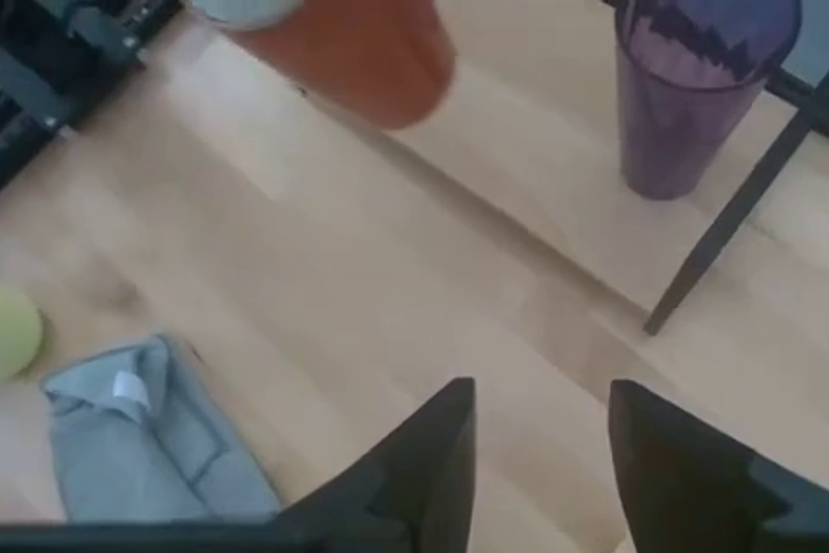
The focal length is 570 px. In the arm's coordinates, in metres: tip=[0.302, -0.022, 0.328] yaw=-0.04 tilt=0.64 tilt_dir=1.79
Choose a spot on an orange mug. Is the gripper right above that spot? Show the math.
Orange mug: at (366, 49)
Spot straight below the gripper: (592, 453)
Gap right in the picture ≈ -0.091 m
Gap up in the picture ≈ 0.175 m
Picture right, in the arm's axes = (cos(yaw), sin(yaw)) = (cos(-0.04), sin(-0.04)) = (0.999, -0.040)
Picture up, in the arm's axes = (-sin(yaw), cos(yaw)) = (0.040, 0.999)
Move = gap right × picture right + gap up × picture up = -0.091 × (0.999, -0.040) + 0.175 × (0.040, 0.999) = (-0.084, 0.178) m
Target = tip + move = (0.302, -0.022) + (-0.084, 0.178) = (0.218, 0.156) m
Length of the move = √((-0.084)² + 0.178²) = 0.197 m
Lined up (within 0.02 m)? 0.197 ≥ 0.02, so no
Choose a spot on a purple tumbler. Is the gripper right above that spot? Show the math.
Purple tumbler: at (700, 46)
Spot straight below the gripper: (592, 453)
Gap right in the picture ≈ 0.070 m
Gap up in the picture ≈ 0.209 m
Picture right, in the arm's axes = (cos(yaw), sin(yaw)) = (cos(-0.04), sin(-0.04)) = (0.999, -0.040)
Picture up, in the arm's axes = (-sin(yaw), cos(yaw)) = (0.040, 0.999)
Move = gap right × picture right + gap up × picture up = 0.070 × (0.999, -0.040) + 0.209 × (0.040, 0.999) = (0.078, 0.206) m
Target = tip + move = (0.302, -0.022) + (0.078, 0.206) = (0.380, 0.184) m
Length of the move = √(0.078² + 0.206²) = 0.220 m
Lined up (within 0.02 m)? 0.220 ≥ 0.02, so no
